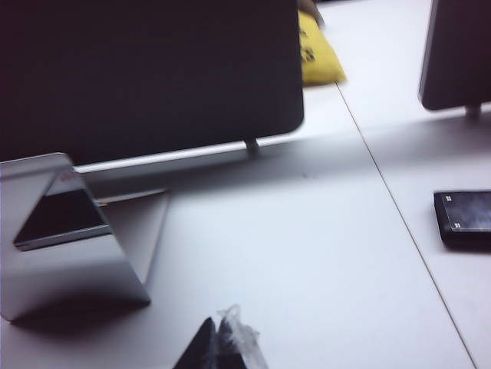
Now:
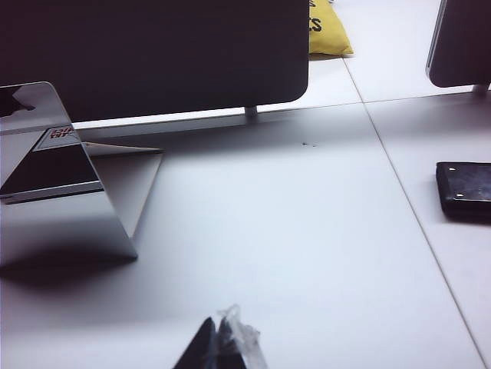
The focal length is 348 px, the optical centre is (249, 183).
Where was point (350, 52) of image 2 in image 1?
[344, 77]
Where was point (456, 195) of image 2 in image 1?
[454, 225]
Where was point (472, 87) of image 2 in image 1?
[465, 109]
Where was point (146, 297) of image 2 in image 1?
[160, 342]
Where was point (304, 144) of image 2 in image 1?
[304, 176]
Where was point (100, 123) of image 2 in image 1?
[105, 165]
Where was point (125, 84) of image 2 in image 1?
[130, 128]
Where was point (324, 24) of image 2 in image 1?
[316, 53]
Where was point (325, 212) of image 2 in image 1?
[328, 246]
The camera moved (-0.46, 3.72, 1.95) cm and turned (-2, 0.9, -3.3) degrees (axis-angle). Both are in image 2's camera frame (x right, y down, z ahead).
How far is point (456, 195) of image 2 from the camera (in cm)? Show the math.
Match in image 1: (454, 225)
Lens distortion: small
Without the rotation = (454, 225) rotated by (2, -0.9, 3.3) degrees = (444, 224)
Disparity in y = 224 - 195 = 29 px
Pixels from centre = 224 - 183 = 41 px
Depth = (focal length × move down - pixels from centre × move ahead) / disparity = (348 × 3.72 - 41 × 1.95) / 29 = (1294.56 - 79.95) / 29 = 1214.61 / 29 = 41.9 cm
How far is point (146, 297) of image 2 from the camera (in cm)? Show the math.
Match in image 1: (160, 342)
Lens distortion: small
Without the rotation = (160, 342) rotated by (2, -0.9, 3.3) degrees = (147, 323)
Disparity in y = 323 - 297 = 26 px
Pixels from centre = 323 - 183 = 140 px
Depth = (focal length × move down - pixels from centre × move ahead) / disparity = (348 × 3.72 - 140 × 1.95) / 26 = (1294.56 - 273) / 26 = 1021.56 / 26 = 39.3 cm
